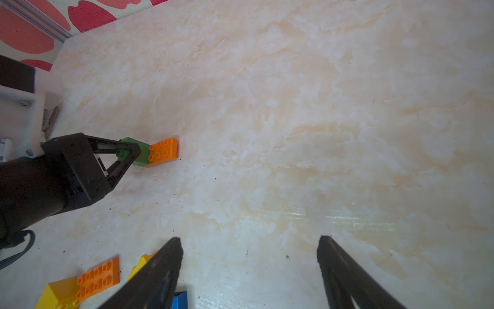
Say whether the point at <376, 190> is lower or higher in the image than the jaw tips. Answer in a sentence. In the image, the point at <376, 190> appears higher than the jaw tips.
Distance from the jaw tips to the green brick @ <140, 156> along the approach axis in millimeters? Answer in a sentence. Measured along the approach axis, the fingertips are short of the green brick @ <140, 156> by 156 mm.
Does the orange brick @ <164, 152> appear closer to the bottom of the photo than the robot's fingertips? No.
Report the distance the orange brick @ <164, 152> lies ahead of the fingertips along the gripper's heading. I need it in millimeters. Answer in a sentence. The fingertips would draw level with the orange brick @ <164, 152> after a forward move of 173 mm.
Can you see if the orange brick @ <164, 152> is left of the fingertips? yes
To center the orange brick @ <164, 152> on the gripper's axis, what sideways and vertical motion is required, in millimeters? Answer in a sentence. To center the orange brick @ <164, 152> on the tool axis, the gripper moves 132 mm left and 36 mm down.
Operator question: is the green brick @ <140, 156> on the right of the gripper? no
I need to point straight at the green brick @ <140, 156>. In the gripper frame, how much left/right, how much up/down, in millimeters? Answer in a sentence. To line the gripper up with the green brick @ <140, 156> in its own frame, it should move 158 mm left and 33 mm down.
